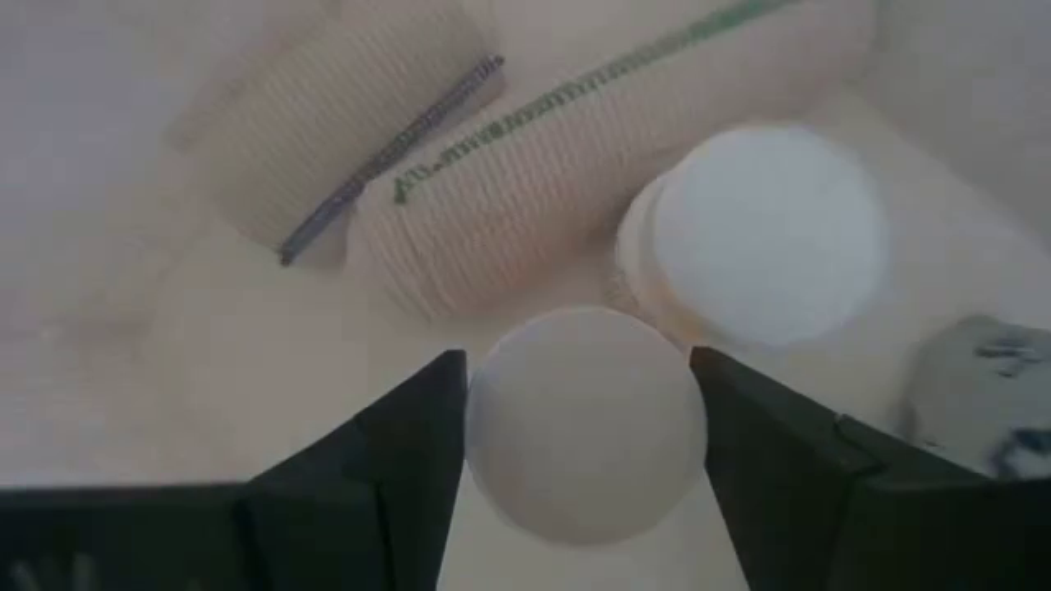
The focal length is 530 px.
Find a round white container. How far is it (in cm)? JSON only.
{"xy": [583, 424], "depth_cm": 8.9}
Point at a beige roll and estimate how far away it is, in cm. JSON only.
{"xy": [542, 181], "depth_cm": 15.4}
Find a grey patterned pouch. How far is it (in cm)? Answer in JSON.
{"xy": [986, 394], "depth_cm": 15.7}
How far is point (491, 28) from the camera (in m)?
0.19
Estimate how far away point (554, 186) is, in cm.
15.5
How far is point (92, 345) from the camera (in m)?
0.21
